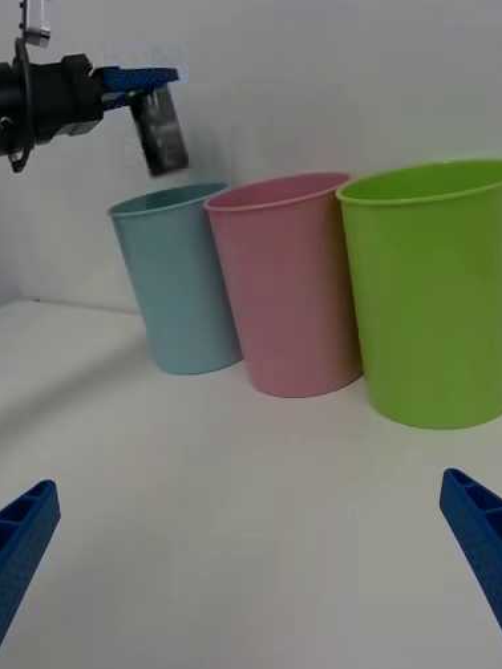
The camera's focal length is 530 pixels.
What's the camera depth reading for the can at 161,134?
[a] 0.483 m [b] 0.242 m [c] 0.342 m [d] 0.172 m
[a] 0.483 m
between the point at 243,97 and the point at 292,325 which is further from camera
[a] the point at 243,97 [b] the point at 292,325
[a] the point at 243,97
What's the z-distance of the point at 218,169 from the camera?
[a] 0.677 m [b] 0.327 m [c] 1.402 m
[a] 0.677 m
Estimate the distance between the camera and the light blue bin at 179,287.
[a] 0.603 m [b] 0.310 m
[a] 0.603 m
Quick one: depth of the point at 464,320?
[a] 0.093 m [b] 0.197 m [c] 0.417 m [d] 0.044 m
[c] 0.417 m
Which of the point at 353,530 and the point at 433,189 is the camera farther from?
[a] the point at 433,189 [b] the point at 353,530
[a] the point at 433,189
